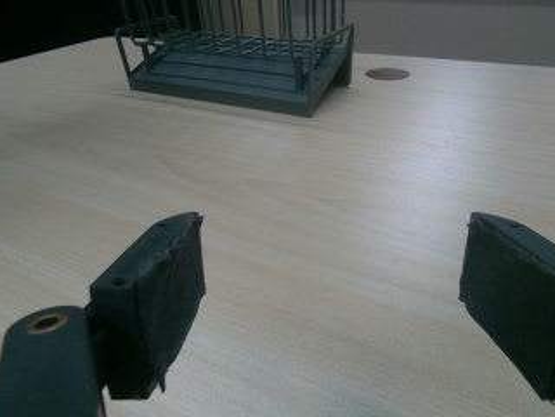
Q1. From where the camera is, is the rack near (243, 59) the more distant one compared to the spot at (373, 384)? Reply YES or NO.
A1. YES

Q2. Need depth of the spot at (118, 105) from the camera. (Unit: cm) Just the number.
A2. 38.4

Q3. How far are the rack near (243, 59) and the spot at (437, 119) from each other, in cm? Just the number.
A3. 20.3

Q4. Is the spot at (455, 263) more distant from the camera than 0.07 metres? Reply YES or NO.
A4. YES

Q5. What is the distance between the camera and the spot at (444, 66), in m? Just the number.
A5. 0.442

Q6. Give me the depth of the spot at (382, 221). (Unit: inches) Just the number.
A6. 8.3

